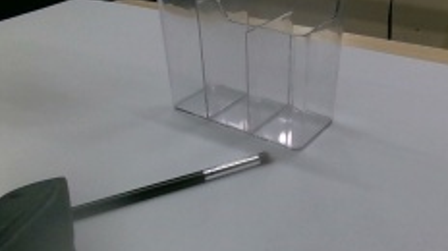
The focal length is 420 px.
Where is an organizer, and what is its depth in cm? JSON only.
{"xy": [252, 27], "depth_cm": 26.9}
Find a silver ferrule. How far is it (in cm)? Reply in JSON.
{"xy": [252, 161], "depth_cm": 28.6}
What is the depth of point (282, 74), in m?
0.272
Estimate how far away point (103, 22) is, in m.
0.578
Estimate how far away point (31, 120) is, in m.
0.354
